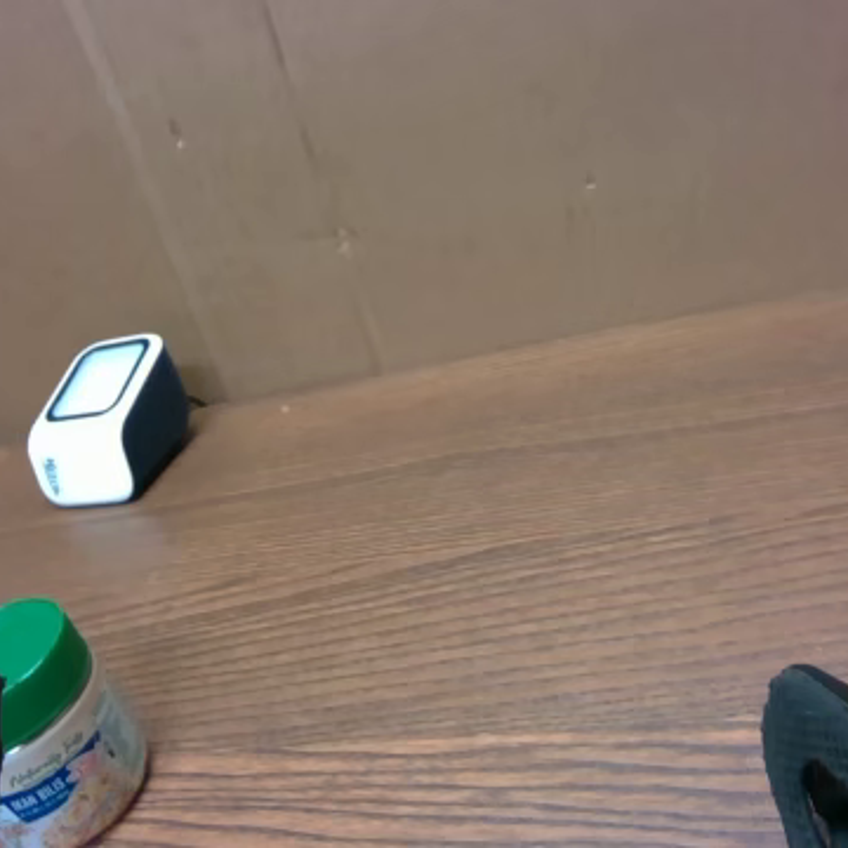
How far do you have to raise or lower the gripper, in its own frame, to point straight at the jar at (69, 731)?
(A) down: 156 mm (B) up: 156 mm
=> A
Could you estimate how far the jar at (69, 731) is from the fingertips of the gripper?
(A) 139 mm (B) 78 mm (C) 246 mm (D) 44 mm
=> C
